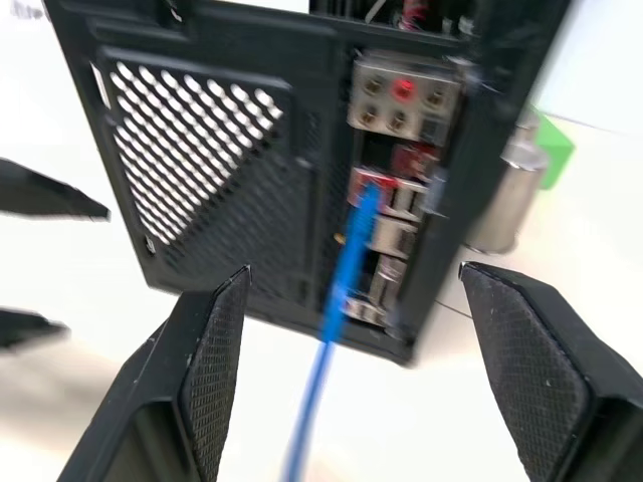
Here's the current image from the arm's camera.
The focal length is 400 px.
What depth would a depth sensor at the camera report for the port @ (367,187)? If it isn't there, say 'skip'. I'd say 0.166 m.
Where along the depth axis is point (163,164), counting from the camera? The depth is 0.183 m.
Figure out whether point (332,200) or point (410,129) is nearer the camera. Point (410,129) is closer.
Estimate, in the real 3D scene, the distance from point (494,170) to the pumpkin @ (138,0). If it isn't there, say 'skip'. skip
